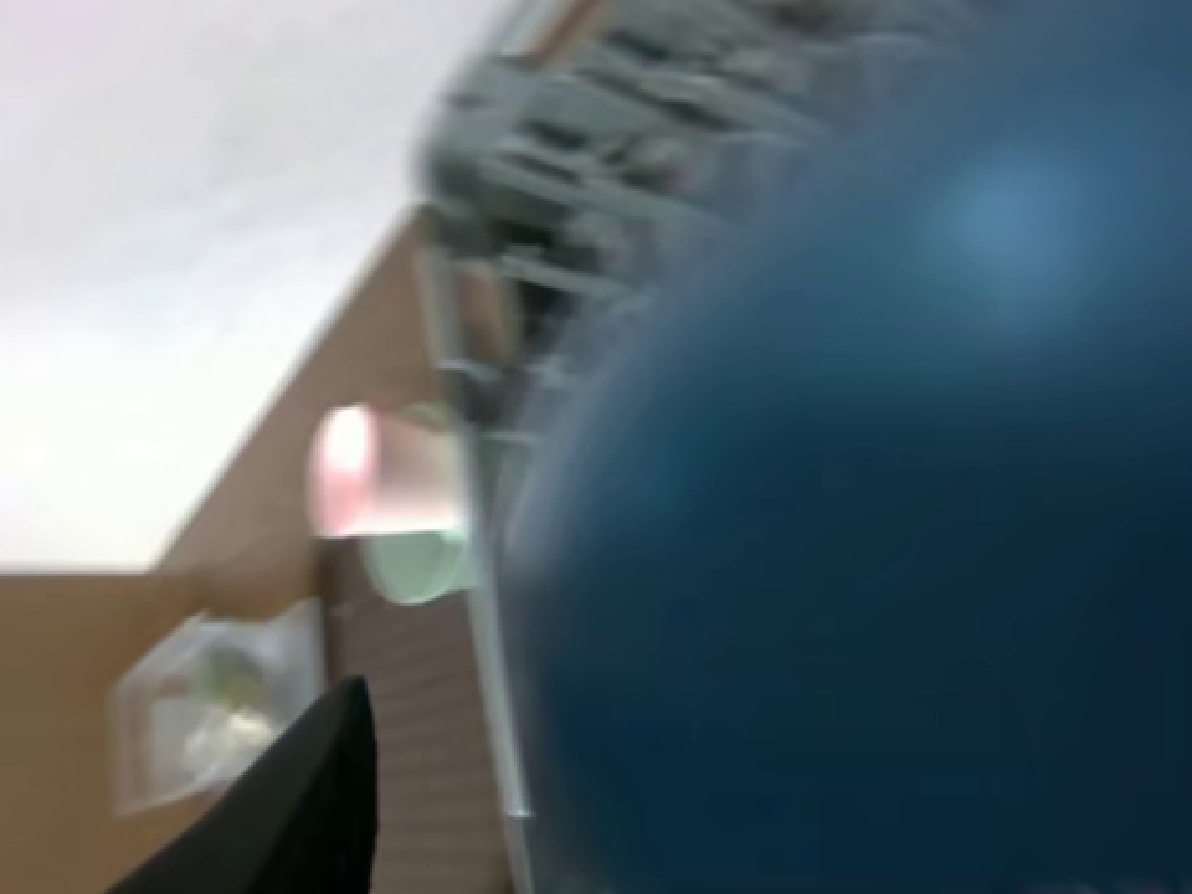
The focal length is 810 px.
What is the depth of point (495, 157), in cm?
41.8
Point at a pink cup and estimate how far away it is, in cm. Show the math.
Pixel: (383, 460)
Endpoints: (380, 414), (388, 533)
Apparent span = √((388 - 380)² + (533 - 414)²) = 119 px
Physical span ≈ 6.8 cm
Depth = focal length × physical span / apparent span = 810 × 6.8 / 119 = 46.3 cm
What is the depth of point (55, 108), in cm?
49.8
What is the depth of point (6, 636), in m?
1.144
